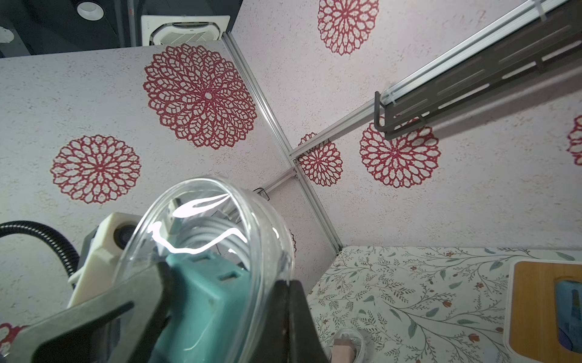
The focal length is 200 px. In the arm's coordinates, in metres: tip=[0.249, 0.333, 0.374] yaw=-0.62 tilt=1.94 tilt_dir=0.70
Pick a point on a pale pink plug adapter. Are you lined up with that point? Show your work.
Pale pink plug adapter: at (341, 350)
Where the gripper would land if lowered vertically: (289, 293)
Gap right in the picture ≈ -0.064 m (measured in the arm's xy plane; from this camera angle, the point appears right of the landing spot)
Gap up in the picture ≈ 0.320 m (measured in the arm's xy plane; from this camera angle, the point appears below the landing spot)
Picture right, in the arm's axes = (cos(yaw), sin(yaw)) = (cos(-0.62), sin(-0.62)) = (0.814, -0.581)
Picture up, in the arm's axes = (-sin(yaw), cos(yaw)) = (0.581, 0.814)
Move = gap right × picture right + gap up × picture up = -0.064 × (0.814, -0.581) + 0.320 × (0.581, 0.814) = (0.134, 0.298) m
Goal = tip + move = (0.249, 0.333) + (0.134, 0.298) = (0.383, 0.631) m
Distance to move = √(0.134² + 0.298²) = 0.327 m
Lined up (within 0.02 m)? 0.327 ≥ 0.02, so no
